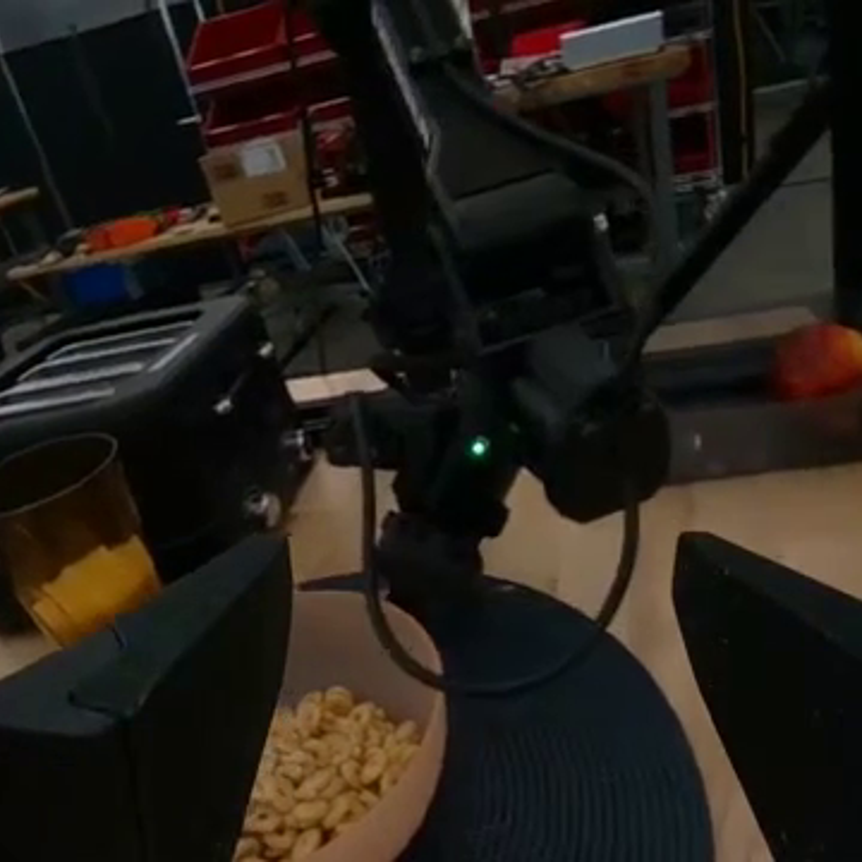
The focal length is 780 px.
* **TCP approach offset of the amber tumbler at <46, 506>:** 11.2in.
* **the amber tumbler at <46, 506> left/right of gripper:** Left.
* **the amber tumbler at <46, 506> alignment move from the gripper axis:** 8.6in left, then 4.8in down.
